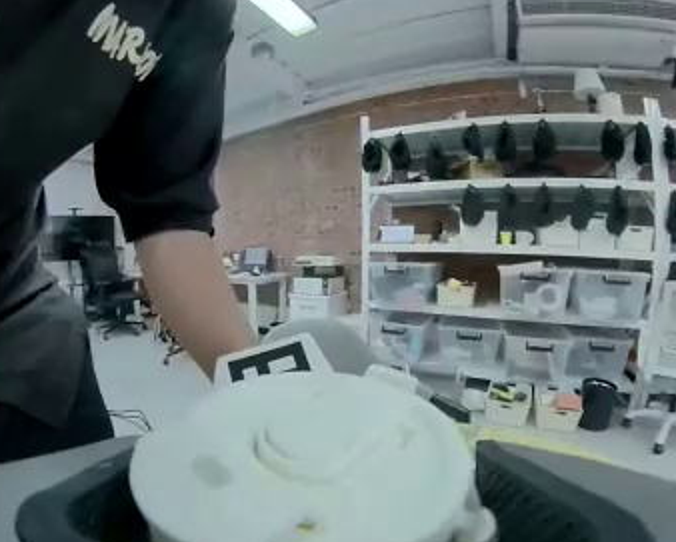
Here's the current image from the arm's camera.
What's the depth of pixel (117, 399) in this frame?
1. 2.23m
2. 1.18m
1. 2.23m
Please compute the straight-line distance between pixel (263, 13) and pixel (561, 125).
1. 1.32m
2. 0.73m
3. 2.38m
3. 2.38m
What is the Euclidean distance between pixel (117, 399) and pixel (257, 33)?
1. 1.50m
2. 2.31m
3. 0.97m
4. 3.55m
4. 3.55m
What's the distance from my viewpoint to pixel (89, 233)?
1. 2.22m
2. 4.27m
2. 4.27m
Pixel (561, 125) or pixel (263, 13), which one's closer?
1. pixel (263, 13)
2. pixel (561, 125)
2. pixel (561, 125)
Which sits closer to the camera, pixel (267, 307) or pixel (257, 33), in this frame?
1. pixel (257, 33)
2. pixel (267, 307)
1. pixel (257, 33)
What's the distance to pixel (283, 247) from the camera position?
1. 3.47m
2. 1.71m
1. 3.47m
